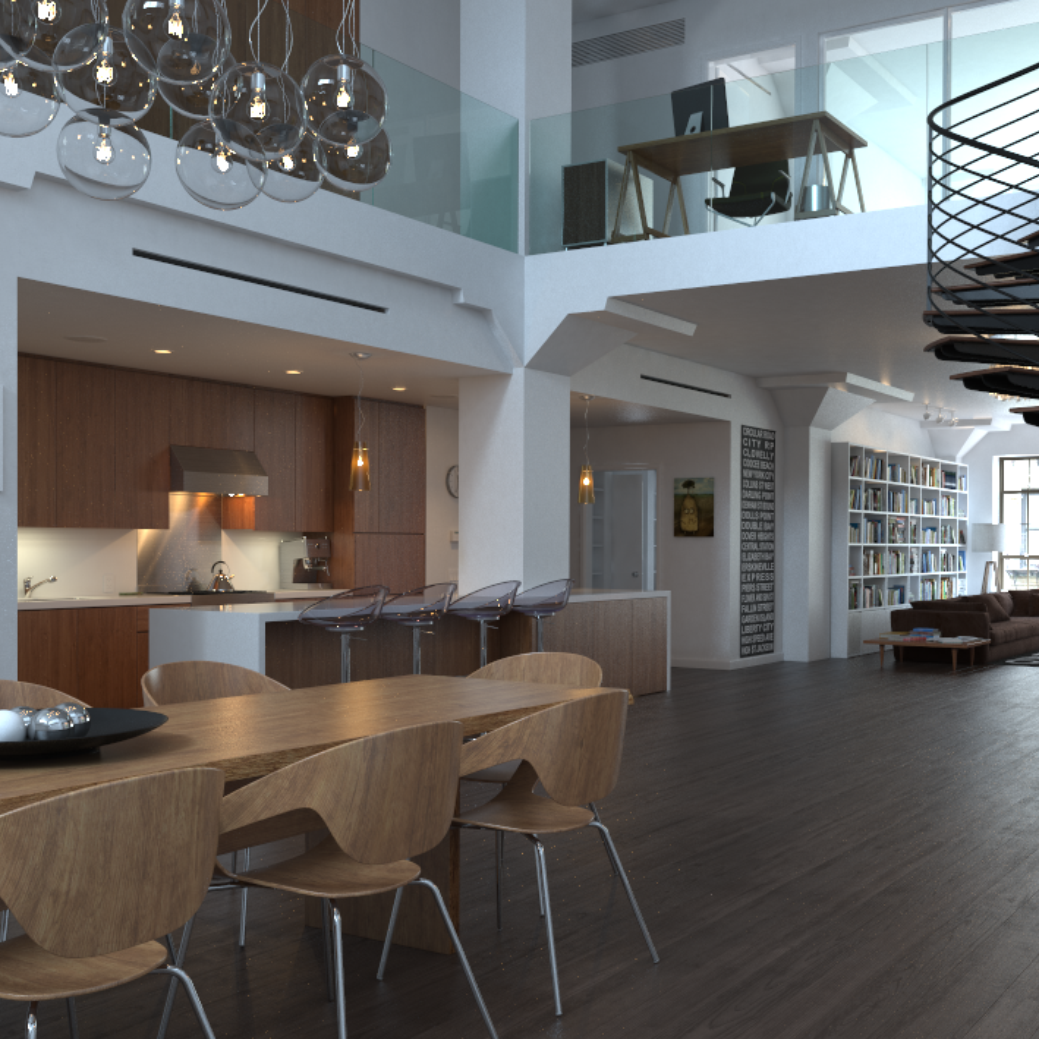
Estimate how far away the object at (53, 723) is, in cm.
301.7
